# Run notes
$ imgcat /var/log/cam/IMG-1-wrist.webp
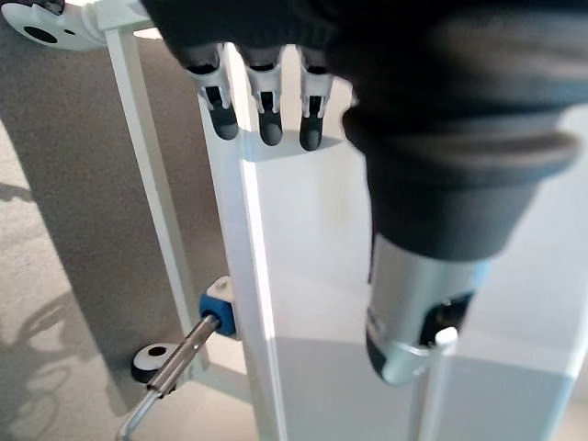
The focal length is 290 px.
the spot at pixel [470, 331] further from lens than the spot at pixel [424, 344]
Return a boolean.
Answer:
True
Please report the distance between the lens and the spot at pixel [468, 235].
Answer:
60 mm.
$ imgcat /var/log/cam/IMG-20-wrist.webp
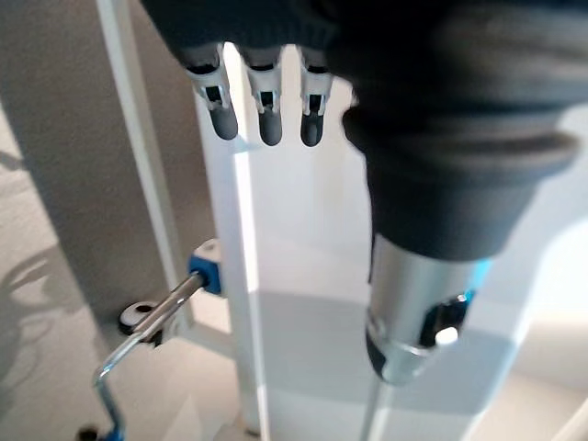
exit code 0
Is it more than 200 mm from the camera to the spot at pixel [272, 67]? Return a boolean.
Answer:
False
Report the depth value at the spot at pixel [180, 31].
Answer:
73 mm.
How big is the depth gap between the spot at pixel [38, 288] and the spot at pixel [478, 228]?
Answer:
417 mm.
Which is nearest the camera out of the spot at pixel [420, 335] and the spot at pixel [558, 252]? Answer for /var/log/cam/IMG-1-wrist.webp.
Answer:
The spot at pixel [420, 335].
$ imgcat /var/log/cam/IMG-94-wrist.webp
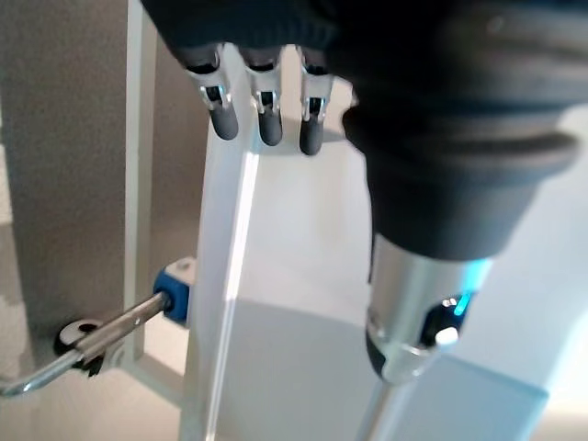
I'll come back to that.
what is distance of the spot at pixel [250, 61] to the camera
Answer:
136 mm.
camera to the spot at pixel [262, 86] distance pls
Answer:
154 mm.
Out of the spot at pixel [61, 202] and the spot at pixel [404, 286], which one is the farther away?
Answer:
The spot at pixel [61, 202].
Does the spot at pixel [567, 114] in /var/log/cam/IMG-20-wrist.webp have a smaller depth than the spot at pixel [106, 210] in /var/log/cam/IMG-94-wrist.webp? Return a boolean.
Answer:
True
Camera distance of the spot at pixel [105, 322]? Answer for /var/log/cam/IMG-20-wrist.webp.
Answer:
591 mm.
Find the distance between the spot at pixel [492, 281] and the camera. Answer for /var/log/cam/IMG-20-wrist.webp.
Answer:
192 mm.
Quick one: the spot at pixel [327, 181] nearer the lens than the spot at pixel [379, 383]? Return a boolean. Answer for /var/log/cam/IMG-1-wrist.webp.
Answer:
True
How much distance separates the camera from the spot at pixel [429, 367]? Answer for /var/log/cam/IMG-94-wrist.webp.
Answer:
182 mm.
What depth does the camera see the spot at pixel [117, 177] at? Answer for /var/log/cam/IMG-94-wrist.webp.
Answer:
530 mm.
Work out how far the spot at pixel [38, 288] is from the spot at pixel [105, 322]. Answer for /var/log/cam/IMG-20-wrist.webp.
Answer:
149 mm.
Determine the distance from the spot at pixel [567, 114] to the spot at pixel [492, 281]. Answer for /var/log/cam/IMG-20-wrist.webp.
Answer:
104 mm.
